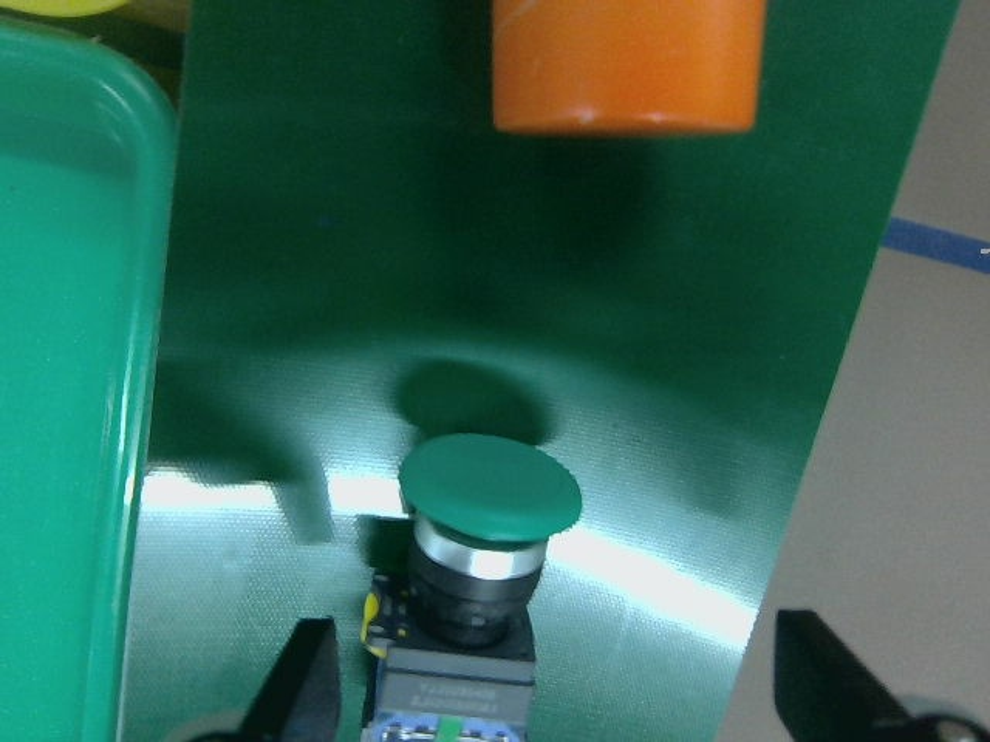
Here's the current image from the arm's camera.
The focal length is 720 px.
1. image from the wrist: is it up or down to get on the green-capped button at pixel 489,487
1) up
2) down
1
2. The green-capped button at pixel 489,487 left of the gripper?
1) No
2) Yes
2
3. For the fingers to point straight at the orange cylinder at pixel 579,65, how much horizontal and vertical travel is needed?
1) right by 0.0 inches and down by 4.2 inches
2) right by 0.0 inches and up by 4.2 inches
2
